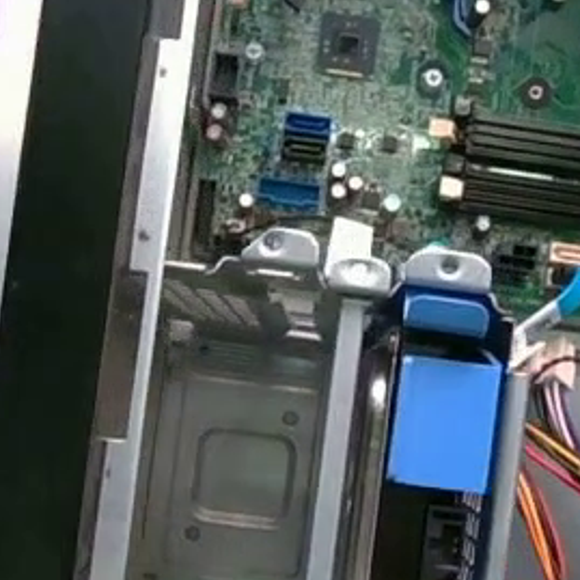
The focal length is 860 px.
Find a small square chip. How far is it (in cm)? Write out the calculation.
Pixel: (350, 39)
Edges: (345, 76), (350, 16)
Size in pixels = sqrt((350 - 345)**2 + (76 - 16)**2) = 60 px
True size ~ 2.2 cm
Depth = focal length * true size / size in pixels = 860 * 2.2 / 60 = 31.5 cm
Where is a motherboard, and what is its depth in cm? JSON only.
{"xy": [464, 54], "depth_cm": 31.7}
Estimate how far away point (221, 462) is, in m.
0.33
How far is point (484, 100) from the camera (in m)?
0.32
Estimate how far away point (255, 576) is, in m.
0.33
